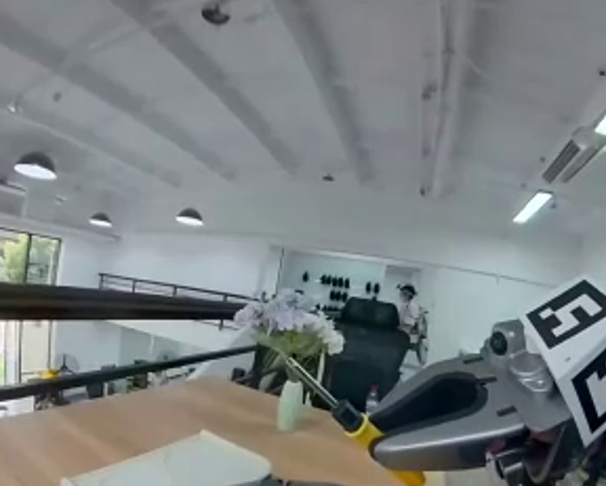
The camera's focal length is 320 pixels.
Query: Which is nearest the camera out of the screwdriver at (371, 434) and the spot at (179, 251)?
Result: screwdriver at (371, 434)
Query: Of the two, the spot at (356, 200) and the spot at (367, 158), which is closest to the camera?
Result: spot at (367, 158)
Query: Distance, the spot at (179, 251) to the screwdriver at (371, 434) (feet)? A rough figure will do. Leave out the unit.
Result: 22
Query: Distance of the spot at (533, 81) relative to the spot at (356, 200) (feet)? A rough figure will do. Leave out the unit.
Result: 12
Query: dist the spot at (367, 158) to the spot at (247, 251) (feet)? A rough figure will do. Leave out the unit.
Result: 9
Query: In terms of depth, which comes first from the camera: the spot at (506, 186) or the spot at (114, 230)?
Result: spot at (506, 186)
